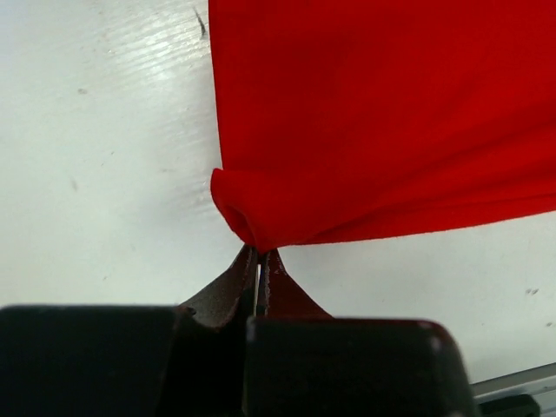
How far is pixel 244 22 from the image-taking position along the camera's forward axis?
0.519ft

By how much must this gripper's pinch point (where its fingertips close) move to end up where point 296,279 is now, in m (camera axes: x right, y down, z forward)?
(0.019, 0.028, 0.078)

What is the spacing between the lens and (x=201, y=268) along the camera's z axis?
0.720 feet

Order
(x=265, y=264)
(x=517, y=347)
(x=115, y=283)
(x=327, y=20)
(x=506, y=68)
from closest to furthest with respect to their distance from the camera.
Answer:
(x=265, y=264) < (x=327, y=20) < (x=506, y=68) < (x=115, y=283) < (x=517, y=347)

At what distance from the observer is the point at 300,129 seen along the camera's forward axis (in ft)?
0.587

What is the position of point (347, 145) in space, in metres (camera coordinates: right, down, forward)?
(0.038, -0.035, 0.182)

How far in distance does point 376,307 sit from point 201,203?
0.142m

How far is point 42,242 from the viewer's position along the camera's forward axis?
206mm

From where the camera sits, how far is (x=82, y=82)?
0.564 feet

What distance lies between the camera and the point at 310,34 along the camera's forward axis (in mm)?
159

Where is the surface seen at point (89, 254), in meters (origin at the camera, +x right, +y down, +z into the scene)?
(-0.117, 0.027, 0.211)

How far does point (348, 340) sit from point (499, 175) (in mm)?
209

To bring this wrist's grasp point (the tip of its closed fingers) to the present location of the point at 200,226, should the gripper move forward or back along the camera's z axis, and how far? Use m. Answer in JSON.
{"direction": "forward", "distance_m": 0.059}

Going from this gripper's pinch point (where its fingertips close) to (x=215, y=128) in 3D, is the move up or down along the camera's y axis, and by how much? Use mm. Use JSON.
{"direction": "up", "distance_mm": 63}

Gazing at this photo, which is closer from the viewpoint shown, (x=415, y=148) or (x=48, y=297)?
(x=415, y=148)

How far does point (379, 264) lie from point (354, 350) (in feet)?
0.678

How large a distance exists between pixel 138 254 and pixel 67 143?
0.075m

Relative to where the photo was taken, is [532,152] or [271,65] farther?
[532,152]

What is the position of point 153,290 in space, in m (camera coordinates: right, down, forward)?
(-0.081, 0.053, 0.224)

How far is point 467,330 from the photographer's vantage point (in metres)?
0.258

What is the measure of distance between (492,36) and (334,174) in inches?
4.10

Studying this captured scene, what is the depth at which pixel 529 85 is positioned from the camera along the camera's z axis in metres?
0.183

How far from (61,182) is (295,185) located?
133 mm

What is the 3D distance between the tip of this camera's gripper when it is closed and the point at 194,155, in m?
0.076

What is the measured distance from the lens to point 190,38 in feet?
0.550

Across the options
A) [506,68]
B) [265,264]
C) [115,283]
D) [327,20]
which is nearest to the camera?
[265,264]

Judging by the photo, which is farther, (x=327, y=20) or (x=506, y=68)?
(x=506, y=68)
